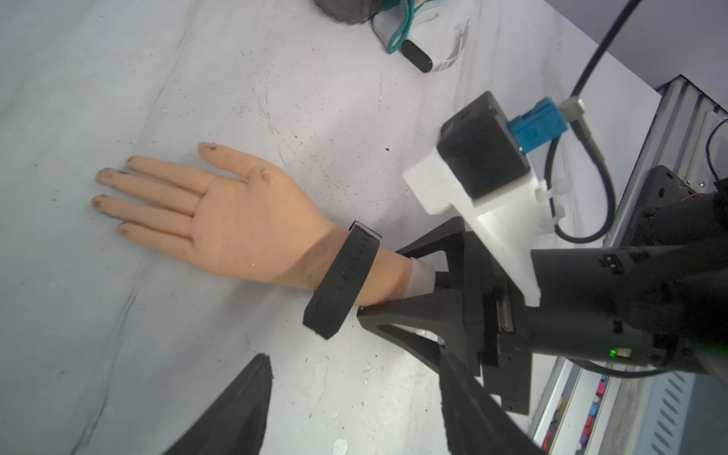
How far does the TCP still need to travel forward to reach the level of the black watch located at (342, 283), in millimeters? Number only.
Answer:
63
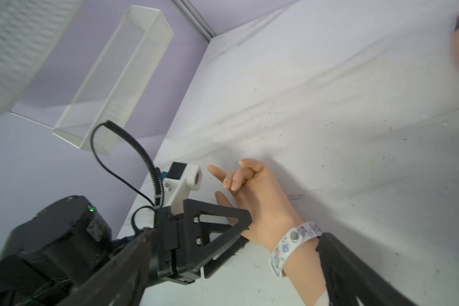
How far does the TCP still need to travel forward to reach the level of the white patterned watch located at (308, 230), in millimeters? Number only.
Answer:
68
